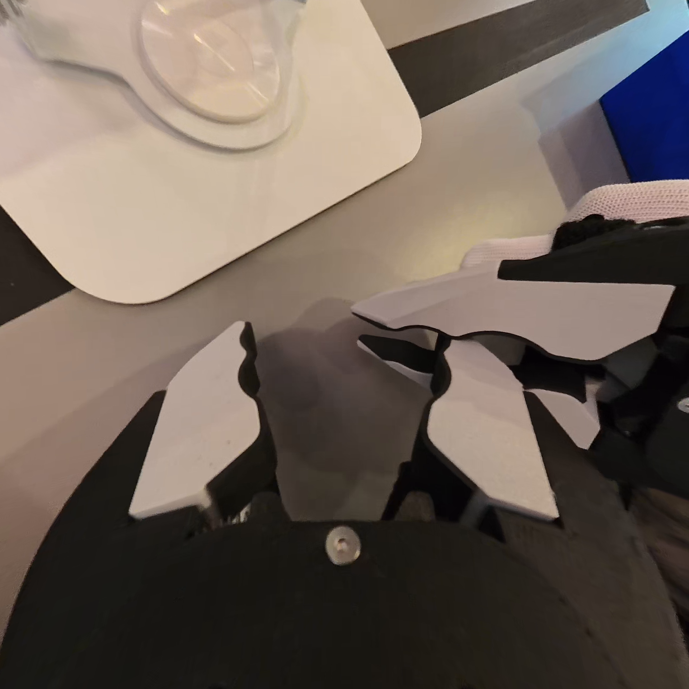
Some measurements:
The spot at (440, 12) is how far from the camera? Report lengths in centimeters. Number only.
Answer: 21.5
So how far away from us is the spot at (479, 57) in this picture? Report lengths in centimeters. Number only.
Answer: 22.9
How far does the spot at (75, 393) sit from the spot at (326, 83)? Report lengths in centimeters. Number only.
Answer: 21.3
